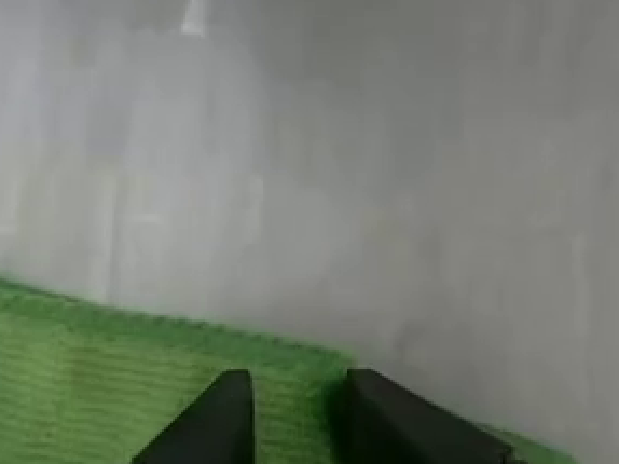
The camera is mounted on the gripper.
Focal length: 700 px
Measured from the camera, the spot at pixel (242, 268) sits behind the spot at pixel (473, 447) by 5 cm.
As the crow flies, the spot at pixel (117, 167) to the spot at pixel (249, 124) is 3 cm.
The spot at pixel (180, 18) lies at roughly 13 cm from the camera.
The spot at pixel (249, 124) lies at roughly 13 cm from the camera.
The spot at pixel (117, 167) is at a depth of 13 cm.
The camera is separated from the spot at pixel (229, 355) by 13 cm.
